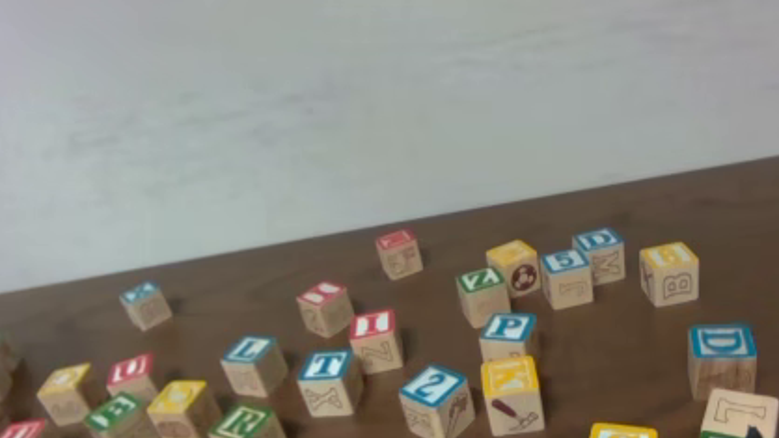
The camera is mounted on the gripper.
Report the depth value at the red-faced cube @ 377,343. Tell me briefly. About 404 mm from the camera.
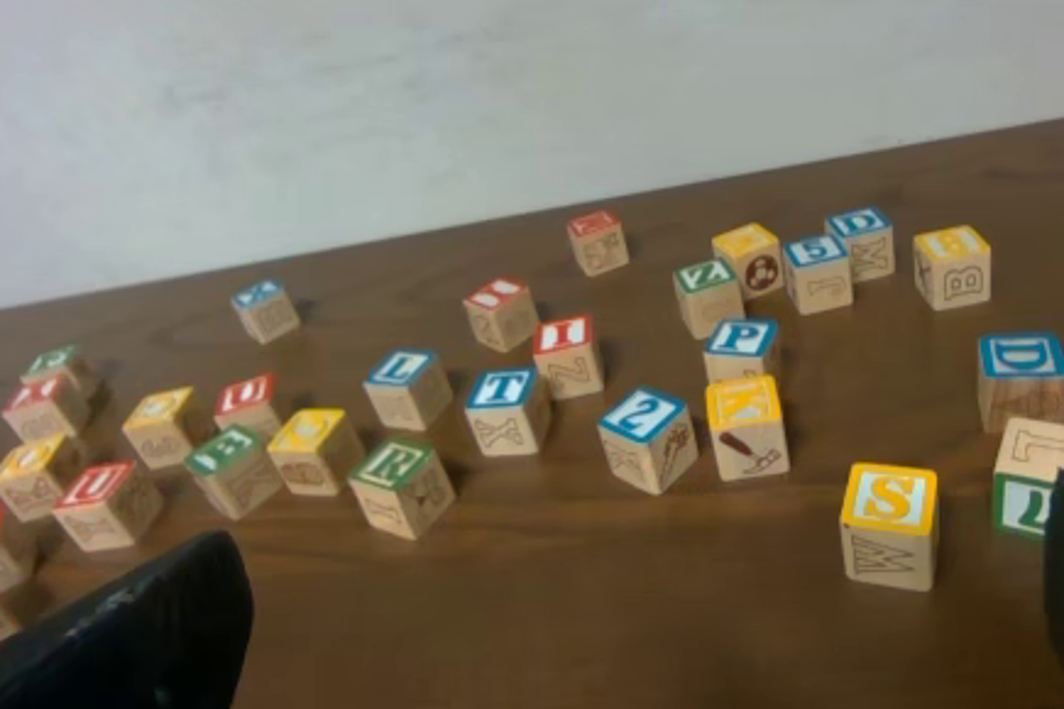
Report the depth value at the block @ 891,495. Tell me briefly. About 277 mm from the camera.
